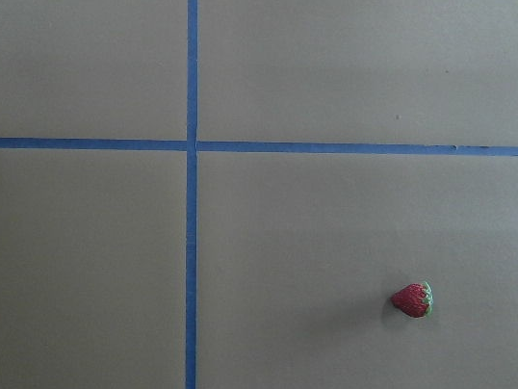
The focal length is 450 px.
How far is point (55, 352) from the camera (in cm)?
41.0
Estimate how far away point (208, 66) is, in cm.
43.7
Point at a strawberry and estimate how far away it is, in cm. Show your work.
Position in the image: (411, 300)
Endpoints: (391, 305), (432, 297)
Apparent size = sqrt((432 - 391)**2 + (305 - 297)**2) = 42 px
Physical size ~ 3.9 cm
Depth = focal length * physical size / apparent size = 450 * 3.9 / 42 = 41.8 cm
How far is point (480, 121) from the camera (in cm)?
46.0
